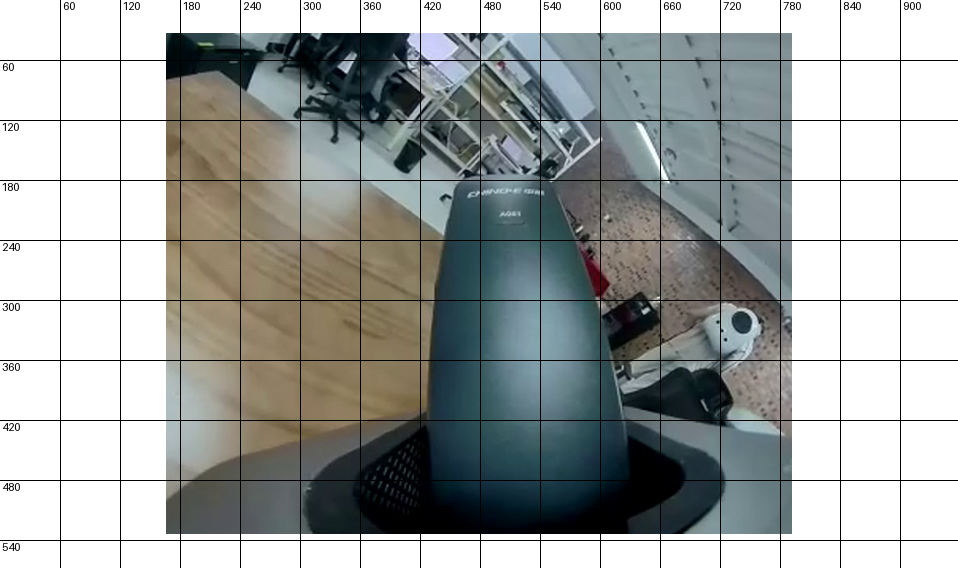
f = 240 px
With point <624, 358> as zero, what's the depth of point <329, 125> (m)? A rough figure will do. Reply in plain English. Approximately -1.1 m.
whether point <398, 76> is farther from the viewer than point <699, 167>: no
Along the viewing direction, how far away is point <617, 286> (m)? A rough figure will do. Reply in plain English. Close to 3.1 m.
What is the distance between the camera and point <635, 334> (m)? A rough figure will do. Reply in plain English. That's 2.6 m.
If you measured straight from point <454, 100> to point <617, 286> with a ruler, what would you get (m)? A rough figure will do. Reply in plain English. approx 3.4 m
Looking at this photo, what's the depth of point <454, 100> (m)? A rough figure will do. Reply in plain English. Its depth is about 2.5 m.
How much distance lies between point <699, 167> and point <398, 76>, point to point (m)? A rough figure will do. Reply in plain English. Roughly 3.5 m in a straight line.
